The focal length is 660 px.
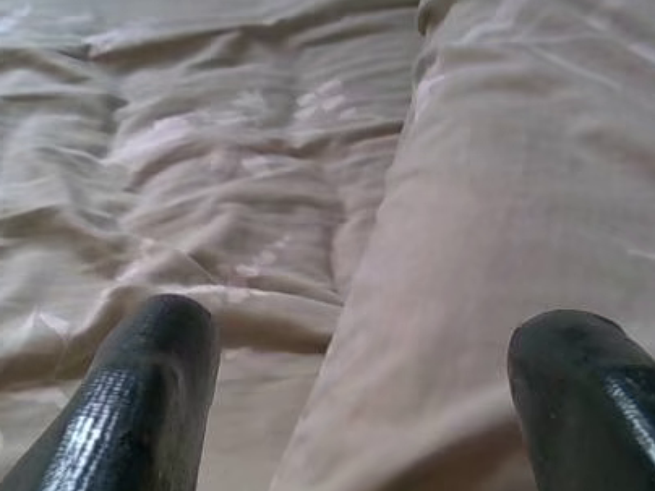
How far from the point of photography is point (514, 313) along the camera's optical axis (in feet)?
0.602

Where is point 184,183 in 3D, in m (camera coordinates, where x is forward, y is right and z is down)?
(0.359, -0.079, -0.033)

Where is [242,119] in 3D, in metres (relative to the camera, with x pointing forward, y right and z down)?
(0.402, -0.052, -0.077)

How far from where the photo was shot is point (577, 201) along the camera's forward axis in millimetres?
216

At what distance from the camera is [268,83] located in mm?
428

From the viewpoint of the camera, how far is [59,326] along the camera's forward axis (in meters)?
0.286

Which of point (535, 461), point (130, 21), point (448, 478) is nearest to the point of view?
point (535, 461)

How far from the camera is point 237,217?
33.9 cm

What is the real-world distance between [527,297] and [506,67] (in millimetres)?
132

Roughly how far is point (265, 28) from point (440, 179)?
0.884 feet

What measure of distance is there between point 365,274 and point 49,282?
159 mm

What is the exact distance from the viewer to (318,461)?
17.6cm

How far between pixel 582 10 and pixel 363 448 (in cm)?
23.8

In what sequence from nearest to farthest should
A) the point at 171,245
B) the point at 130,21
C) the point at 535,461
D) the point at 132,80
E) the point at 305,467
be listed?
the point at 535,461 < the point at 305,467 < the point at 171,245 < the point at 132,80 < the point at 130,21

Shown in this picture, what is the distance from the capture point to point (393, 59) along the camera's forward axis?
1.446ft

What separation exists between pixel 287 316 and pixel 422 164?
0.294ft

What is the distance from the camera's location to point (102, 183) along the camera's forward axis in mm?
358

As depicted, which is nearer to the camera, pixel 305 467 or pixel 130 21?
pixel 305 467

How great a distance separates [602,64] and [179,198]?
0.214 metres

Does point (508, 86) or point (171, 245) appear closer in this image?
point (508, 86)

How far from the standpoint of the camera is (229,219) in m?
0.337

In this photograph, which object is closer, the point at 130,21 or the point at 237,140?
the point at 237,140

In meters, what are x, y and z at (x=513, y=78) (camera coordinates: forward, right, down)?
(0.275, 0.077, -0.069)
